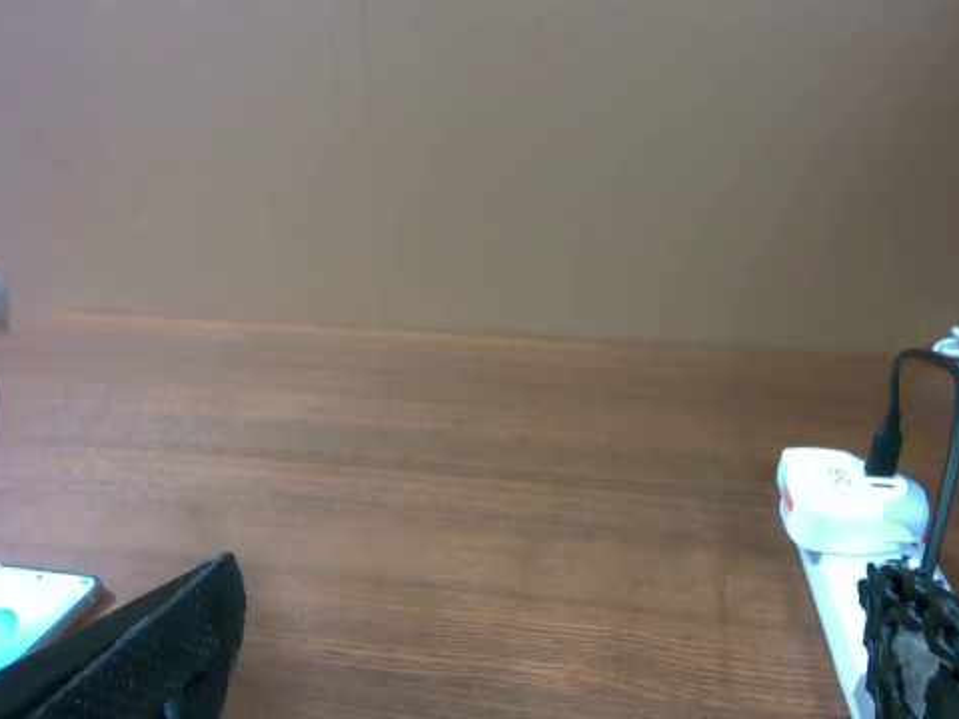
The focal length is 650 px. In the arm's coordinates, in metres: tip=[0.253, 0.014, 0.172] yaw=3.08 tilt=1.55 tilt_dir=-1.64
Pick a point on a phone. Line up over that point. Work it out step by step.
Phone: at (14, 606)
Where the gripper would land: below the picture
Gap right in the picture: about -0.261 m
Gap up in the picture: about 0.160 m
Picture right, in the arm's axes = (cos(yaw), sin(yaw)) = (cos(3.08), sin(3.08)) = (-0.998, 0.062)
Picture up, in the arm's axes = (-sin(yaw), cos(yaw)) = (-0.062, -0.998)
Move = gap right * picture right + gap up * picture up = -0.261 * (-0.998, 0.062) + 0.160 * (-0.062, -0.998) = (0.251, -0.176) m
New position = tip + move = (0.253, 0.014) + (0.251, -0.176) = (0.504, -0.162) m
Distance to move = sqrt(0.251^2 + (-0.176)^2) = 0.307 m
Lined up before the move (within 0.02 m)? 0.307 >= 0.02, so no
